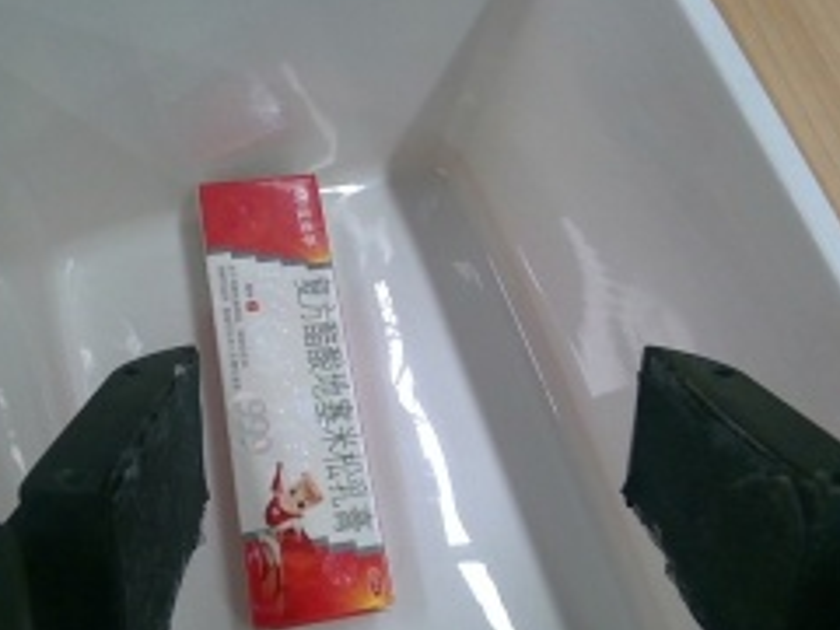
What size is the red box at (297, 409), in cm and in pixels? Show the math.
True size ≈ 14.0 cm
Edges: (269, 179), (323, 620)
Size in pixels = √((323 − 269)² + (620 − 179)²) = 444 px
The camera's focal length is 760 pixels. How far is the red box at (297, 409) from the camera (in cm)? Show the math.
Distance = focal length × true size / size in pixels = 760 × 14.0 / 444 = 24.0 cm
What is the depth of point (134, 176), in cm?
24.1
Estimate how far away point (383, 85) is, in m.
0.24
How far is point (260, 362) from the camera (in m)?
0.23
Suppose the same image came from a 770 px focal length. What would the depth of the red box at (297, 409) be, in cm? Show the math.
Distance = focal length × true size / size in pixels = 770 × 14.0 / 444 = 24.3 cm
